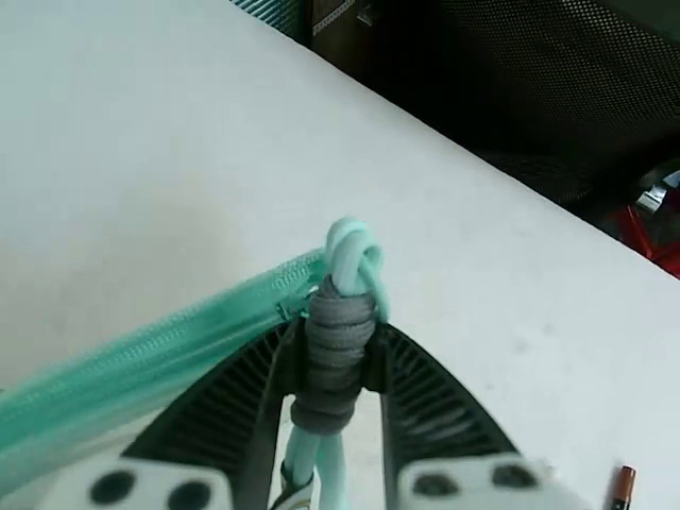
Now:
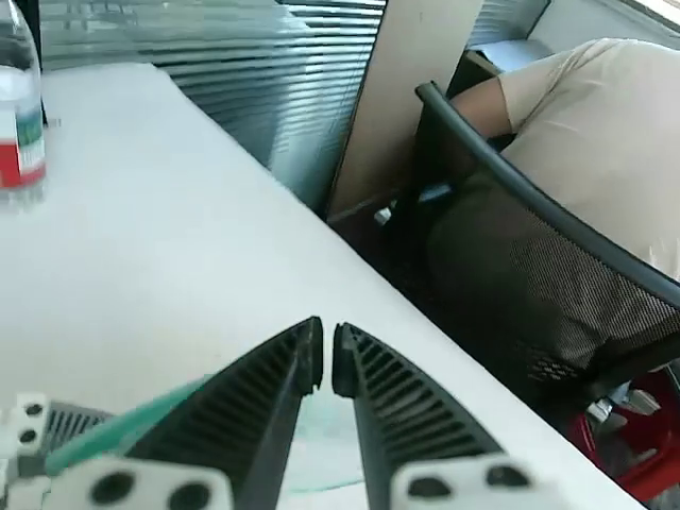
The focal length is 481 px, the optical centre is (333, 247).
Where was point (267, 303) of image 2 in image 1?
[237, 174]
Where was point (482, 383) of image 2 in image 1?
[522, 213]
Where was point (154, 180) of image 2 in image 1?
[53, 36]
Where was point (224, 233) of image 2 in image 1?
[162, 90]
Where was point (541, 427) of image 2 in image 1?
[597, 252]
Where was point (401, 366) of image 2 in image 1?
on the gripper
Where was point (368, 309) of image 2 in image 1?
[367, 153]
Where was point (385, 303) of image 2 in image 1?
[388, 139]
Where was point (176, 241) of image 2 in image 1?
[102, 117]
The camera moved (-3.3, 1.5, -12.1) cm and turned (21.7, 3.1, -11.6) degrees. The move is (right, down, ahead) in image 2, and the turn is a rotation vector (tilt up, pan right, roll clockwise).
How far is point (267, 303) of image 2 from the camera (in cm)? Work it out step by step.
Same point in image 1: (237, 174)
Lens distortion: small
With the camera's turn undone = (237, 174) rotated by (-21.7, -3.1, 11.6) degrees = (207, 336)
Parallax in x = 207 - 267 = -60 px
Pixels from centre = 207 - 333 = -126 px
Depth = (focal length · move right - pixels from centre · move ahead) / parallax = (481 · (-3.3) - (-126) · (-12.1)) / (-60) = (-1587.3 - 1524.6) / (-60) = -3111.9 / (-60) = 51.9 cm
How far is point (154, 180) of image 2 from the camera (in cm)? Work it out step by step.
Same point in image 1: (53, 36)
Lens distortion: small
With the camera's turn undone = (53, 36) rotated by (-21.7, -3.1, 11.6) degrees = (76, 177)
Parallax in x = 76 - 154 = -78 px
Pixels from centre = 76 - 333 = -257 px
Depth = (focal length · move right - pixels from centre · move ahead) / parallax = (481 · (-3.3) - (-257) · (-12.1)) / (-78) = (-1587.3 - 3109.7) / (-78) = -4697 / (-78) = 60.2 cm
